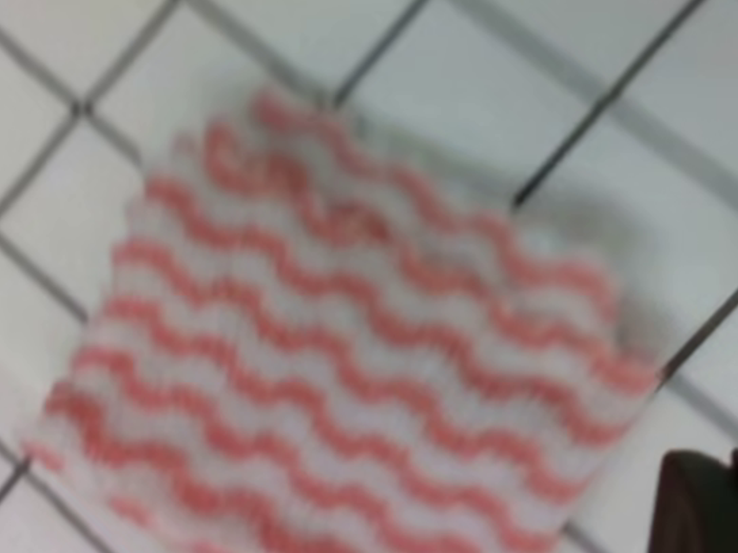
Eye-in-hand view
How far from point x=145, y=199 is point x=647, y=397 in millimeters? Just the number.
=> 141
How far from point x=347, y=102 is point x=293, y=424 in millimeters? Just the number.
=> 86
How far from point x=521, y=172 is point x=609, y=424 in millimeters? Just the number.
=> 67
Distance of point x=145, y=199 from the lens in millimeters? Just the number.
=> 227
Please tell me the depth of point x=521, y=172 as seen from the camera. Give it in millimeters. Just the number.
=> 211
